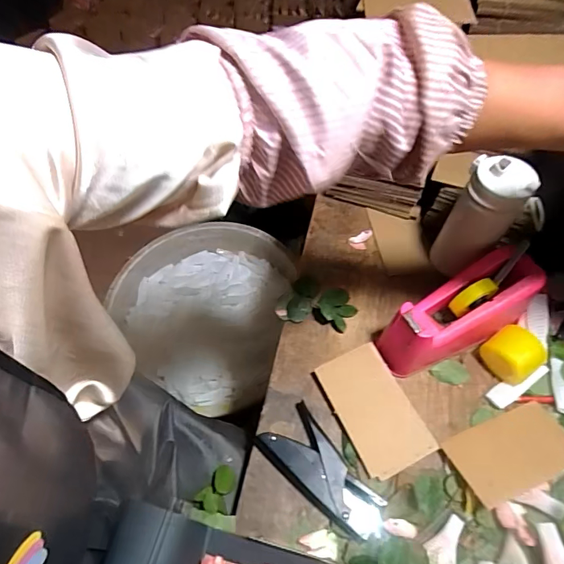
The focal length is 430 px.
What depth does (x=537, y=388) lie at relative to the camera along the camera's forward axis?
557 mm

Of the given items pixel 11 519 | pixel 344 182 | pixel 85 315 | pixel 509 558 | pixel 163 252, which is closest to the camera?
pixel 11 519

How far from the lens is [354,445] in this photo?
51.9 centimetres

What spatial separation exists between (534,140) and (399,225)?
1.281 feet

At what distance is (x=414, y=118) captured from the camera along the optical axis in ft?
0.906

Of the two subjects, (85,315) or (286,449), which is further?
(286,449)

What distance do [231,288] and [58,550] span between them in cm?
90.1

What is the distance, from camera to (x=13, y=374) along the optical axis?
0.243 meters

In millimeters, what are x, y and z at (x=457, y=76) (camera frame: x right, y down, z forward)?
(110, -130, 267)

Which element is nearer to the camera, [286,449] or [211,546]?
[211,546]

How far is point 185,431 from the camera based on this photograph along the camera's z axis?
554mm

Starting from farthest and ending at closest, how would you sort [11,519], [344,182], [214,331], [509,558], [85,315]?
[214,331] → [344,182] → [509,558] → [85,315] → [11,519]

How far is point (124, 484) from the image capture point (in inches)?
16.74

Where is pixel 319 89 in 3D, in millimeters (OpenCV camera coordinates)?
(22, -116, 251)

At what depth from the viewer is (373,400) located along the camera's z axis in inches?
21.58

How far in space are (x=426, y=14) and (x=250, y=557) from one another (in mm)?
503

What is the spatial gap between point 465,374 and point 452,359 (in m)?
0.023

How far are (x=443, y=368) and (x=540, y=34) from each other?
1.503 feet

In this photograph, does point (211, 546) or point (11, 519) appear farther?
point (211, 546)

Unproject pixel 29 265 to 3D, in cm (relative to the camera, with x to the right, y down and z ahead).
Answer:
(-12.8, -0.9, 21.0)

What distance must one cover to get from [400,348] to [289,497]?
21.5 centimetres

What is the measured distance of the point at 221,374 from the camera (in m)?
1.045

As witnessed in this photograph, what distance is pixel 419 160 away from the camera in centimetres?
29.6
